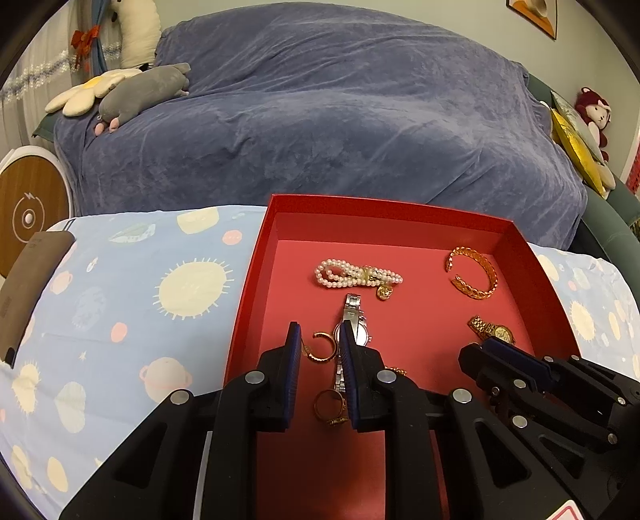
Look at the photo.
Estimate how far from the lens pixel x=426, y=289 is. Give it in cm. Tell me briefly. Measured from the camera, pixel x=426, y=289 is 19.7 centimeters away.
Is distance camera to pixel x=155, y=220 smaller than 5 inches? No.
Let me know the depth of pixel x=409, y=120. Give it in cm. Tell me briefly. From where the picture was taken, pixel x=409, y=120 is about 57.4 centimeters away.
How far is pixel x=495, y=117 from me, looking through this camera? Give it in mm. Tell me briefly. The distance from the camera to pixel x=495, y=117 is 721 millimeters.
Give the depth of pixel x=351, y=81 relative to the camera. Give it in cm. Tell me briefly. Along the camera's viewing axis, pixel x=351, y=81 is 73.6 centimeters out.
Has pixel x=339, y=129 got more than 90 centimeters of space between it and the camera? No.
